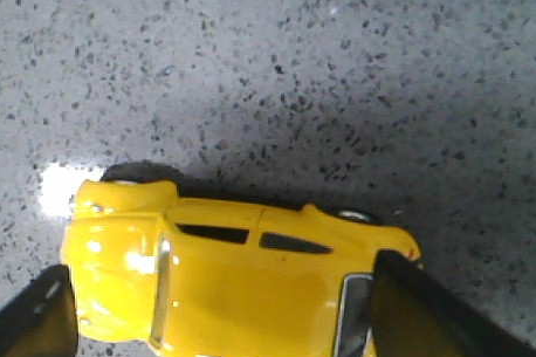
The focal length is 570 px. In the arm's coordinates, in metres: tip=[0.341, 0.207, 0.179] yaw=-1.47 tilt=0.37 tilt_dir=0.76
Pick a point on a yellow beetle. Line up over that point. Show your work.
Yellow beetle: at (238, 289)
Going straight down, the gripper lands at: (257, 264)
Offset right in the image ≈ -0.005 m
Offset up in the image ≈ -0.007 m
Image right, in the arm's axes = (cos(yaw), sin(yaw)) = (cos(-1.47), sin(-1.47)) = (0.101, -0.995)
Image up, in the arm's axes = (-sin(yaw), cos(yaw)) = (0.995, 0.101)
Move = offset right × image right + offset up × image up = -0.005 × (0.101, -0.995) + (-0.007) × (0.995, 0.101) = (-0.007, 0.004) m
New position = tip + move = (0.341, 0.207) + (-0.007, 0.004) = (0.334, 0.211) m
Length of the move = √((-0.007)² + 0.004²) = 0.008 m
Lined up already (within 0.02 m)? 0.008 < 0.02, so yes
